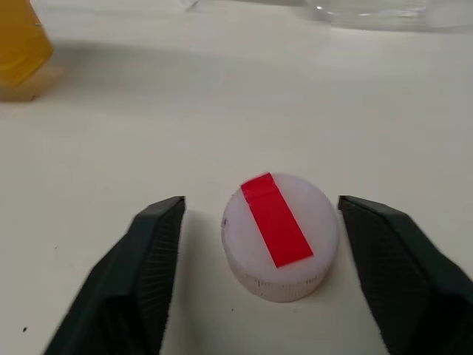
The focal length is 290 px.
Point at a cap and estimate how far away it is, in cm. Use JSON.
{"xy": [281, 234], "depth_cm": 8.5}
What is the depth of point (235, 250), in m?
0.085
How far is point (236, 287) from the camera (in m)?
0.095
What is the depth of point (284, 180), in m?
0.094
